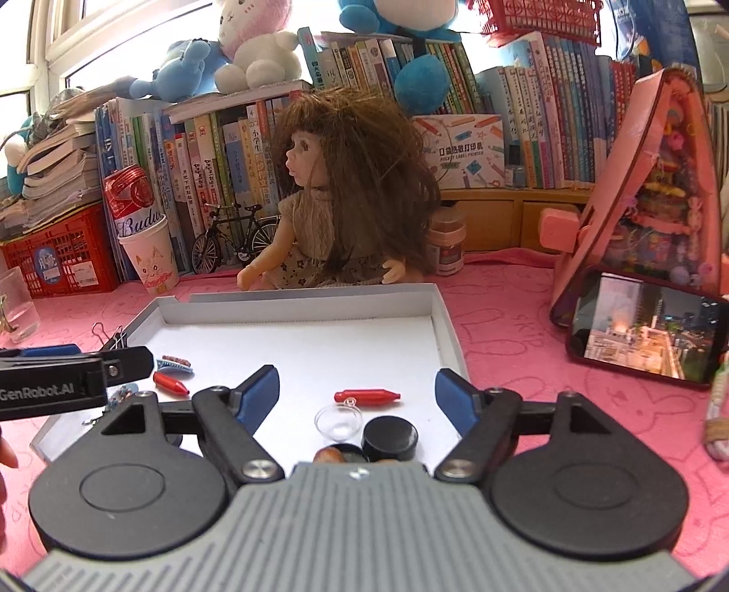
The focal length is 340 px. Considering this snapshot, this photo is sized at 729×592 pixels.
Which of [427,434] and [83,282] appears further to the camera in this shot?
[83,282]

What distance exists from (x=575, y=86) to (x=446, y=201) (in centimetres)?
28.0

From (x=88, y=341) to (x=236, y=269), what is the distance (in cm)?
23.5

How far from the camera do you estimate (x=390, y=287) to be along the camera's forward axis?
313 millimetres

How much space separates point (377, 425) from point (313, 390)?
67 mm

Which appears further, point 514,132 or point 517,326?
point 514,132

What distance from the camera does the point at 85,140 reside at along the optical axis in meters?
0.372

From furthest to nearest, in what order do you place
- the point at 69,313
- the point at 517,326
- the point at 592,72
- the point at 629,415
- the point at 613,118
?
the point at 69,313
the point at 613,118
the point at 592,72
the point at 517,326
the point at 629,415

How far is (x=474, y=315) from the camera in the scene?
321 millimetres

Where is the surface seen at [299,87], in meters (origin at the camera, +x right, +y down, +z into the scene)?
(-0.078, -0.261, 0.377)

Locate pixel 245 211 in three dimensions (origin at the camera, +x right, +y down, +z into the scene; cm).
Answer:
(-16.6, -11.3, 46.6)

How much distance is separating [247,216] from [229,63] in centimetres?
28.8

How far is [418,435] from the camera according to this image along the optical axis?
20.1 cm

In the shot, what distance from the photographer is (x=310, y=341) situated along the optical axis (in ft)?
0.983

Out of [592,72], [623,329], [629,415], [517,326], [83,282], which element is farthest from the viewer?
[83,282]

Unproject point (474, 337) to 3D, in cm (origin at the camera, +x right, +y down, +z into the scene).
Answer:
(10.2, 4.2, 29.0)

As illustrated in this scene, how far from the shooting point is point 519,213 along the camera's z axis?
40.9 centimetres

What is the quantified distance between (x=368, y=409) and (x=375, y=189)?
0.616 feet

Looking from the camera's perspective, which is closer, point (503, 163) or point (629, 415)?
point (629, 415)

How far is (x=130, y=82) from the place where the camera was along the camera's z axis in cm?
37.8

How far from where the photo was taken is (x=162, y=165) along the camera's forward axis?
1.388 ft

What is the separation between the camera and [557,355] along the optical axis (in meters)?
0.252

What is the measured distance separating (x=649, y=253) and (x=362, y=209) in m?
0.272
